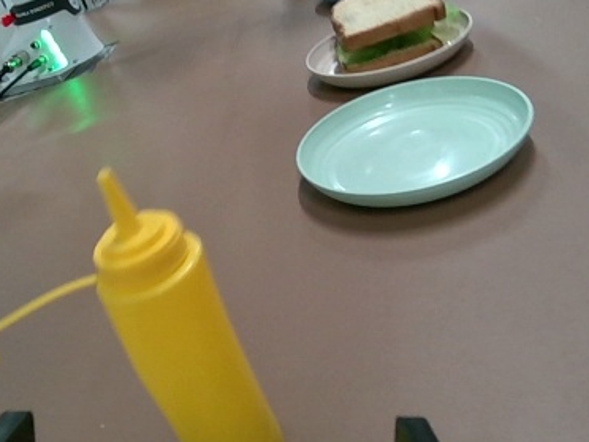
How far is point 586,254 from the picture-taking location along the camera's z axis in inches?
15.10

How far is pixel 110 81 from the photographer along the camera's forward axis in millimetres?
1035

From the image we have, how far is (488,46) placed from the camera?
692 mm

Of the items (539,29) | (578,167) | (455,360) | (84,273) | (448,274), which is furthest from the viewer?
(539,29)

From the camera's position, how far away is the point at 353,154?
55.9 cm

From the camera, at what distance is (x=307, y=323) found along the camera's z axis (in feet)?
1.32

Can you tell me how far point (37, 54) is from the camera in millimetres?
1158

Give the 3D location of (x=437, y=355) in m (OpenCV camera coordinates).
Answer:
(0.080, 0.075, 0.350)

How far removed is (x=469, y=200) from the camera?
46.3 cm

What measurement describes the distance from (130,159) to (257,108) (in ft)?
0.54

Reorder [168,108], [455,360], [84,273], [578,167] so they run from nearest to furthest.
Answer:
[455,360] < [578,167] < [84,273] < [168,108]

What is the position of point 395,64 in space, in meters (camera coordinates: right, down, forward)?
(0.113, -0.178, 0.698)

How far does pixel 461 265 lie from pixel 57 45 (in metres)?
1.02

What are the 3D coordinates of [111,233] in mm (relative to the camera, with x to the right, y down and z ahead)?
(-72, 5, 237)

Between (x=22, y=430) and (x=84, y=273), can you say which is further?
(x=84, y=273)

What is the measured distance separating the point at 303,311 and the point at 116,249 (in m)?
0.20

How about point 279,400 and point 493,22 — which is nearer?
point 279,400

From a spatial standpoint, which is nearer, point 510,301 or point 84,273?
point 510,301

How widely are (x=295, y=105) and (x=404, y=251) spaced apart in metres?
0.33

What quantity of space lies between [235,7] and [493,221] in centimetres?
92.5

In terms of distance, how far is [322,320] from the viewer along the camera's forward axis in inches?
15.76

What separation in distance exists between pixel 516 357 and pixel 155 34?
3.563 feet

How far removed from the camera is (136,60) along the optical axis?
1098 mm
